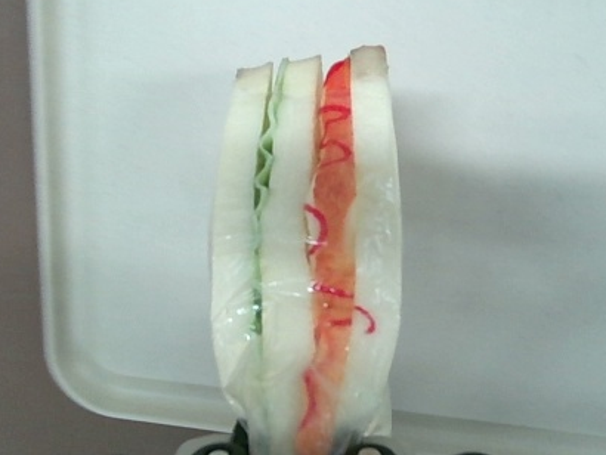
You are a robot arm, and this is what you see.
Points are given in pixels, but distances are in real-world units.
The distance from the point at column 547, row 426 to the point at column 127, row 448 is 0.222 metres.
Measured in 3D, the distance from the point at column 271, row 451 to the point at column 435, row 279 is 0.160 metres.
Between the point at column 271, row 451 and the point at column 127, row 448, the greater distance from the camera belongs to the point at column 127, row 448.
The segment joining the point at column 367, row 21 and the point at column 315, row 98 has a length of 0.102 metres.
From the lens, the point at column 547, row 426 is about 0.279 metres away.
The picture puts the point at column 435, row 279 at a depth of 0.264 metres.
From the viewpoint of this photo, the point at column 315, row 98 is 0.150 metres away.
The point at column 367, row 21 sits 0.235 metres from the camera.
